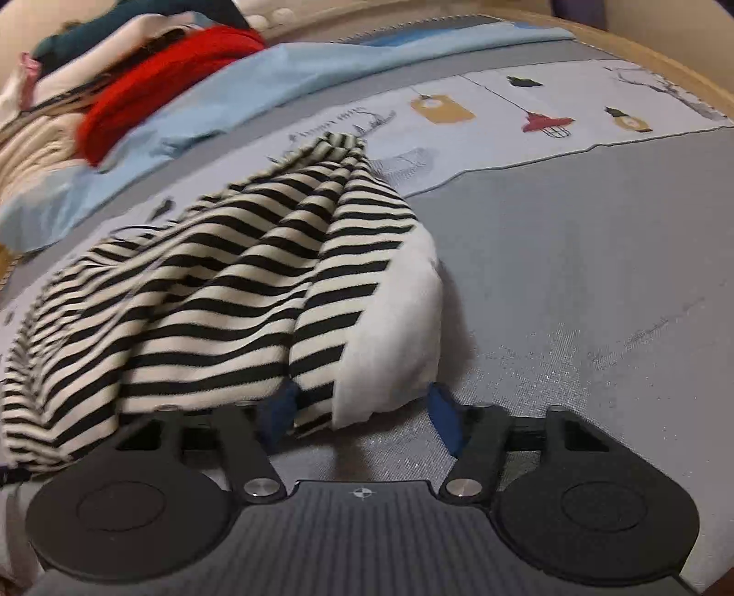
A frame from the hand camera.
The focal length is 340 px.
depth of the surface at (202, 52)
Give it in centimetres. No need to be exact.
57 centimetres
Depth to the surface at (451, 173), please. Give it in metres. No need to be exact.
0.28 metres
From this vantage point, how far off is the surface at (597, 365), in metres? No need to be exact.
0.15 metres
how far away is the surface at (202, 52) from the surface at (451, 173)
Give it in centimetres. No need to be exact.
69 centimetres
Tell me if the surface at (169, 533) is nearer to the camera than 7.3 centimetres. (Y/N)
Y
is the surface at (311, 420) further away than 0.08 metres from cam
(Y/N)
Y
